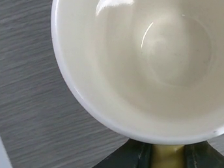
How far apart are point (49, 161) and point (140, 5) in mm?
189

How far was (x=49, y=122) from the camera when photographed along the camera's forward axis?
10.49 inches

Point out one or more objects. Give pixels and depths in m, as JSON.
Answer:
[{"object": "pale yellow cup", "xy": [172, 33], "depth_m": 0.135}]

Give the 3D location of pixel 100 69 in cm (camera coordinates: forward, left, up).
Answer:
(11.3, 0.4, 0.5)

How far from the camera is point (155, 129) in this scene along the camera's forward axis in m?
0.095

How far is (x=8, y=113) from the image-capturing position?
27.1 cm

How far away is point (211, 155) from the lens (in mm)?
91

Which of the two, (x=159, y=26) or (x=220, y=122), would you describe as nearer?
(x=220, y=122)

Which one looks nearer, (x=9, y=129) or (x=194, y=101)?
(x=194, y=101)

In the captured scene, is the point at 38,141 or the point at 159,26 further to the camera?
the point at 38,141

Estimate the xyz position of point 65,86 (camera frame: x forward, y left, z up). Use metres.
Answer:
(0.262, 0.039, -0.002)

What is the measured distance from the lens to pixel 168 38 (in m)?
0.136

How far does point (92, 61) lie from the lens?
0.110m

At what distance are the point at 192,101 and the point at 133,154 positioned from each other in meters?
0.037

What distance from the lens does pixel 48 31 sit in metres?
0.262

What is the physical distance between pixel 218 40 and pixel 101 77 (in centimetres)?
5.7

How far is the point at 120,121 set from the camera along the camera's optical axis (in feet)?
0.315

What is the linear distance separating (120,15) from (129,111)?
43mm
